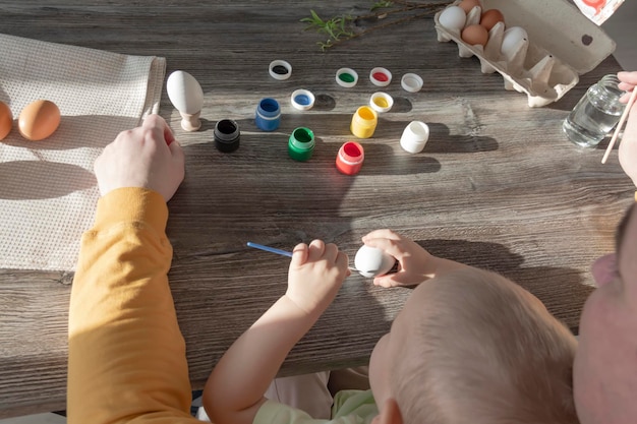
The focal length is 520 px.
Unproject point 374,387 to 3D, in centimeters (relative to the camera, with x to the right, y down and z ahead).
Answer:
(7, 21, 61)

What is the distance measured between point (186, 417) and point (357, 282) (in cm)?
29

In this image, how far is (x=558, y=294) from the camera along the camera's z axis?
2.55 feet

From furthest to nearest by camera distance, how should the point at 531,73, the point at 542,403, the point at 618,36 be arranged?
the point at 618,36 → the point at 531,73 → the point at 542,403

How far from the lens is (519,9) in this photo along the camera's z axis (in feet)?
3.61

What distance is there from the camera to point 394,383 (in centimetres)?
54

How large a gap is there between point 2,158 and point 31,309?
261 mm

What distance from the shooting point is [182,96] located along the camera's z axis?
0.78 meters

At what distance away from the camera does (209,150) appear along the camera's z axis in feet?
2.72

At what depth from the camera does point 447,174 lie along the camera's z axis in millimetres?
881

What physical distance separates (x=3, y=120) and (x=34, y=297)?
29cm

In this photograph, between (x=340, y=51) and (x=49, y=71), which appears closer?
(x=49, y=71)

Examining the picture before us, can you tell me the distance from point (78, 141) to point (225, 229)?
10.9 inches

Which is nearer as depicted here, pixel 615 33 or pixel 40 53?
pixel 40 53

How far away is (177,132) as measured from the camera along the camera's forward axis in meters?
0.84

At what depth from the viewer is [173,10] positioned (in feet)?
3.29

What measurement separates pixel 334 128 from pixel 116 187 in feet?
1.23

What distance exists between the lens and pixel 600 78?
1.08 metres

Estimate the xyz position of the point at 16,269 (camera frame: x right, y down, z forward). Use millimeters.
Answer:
(-387, 74, 664)

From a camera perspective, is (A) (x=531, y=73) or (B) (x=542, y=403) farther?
(A) (x=531, y=73)

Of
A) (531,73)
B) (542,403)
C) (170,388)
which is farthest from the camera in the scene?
(531,73)

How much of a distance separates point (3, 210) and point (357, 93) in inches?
23.8

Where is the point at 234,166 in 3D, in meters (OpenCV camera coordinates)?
(-0.13, -0.07, 0.82)
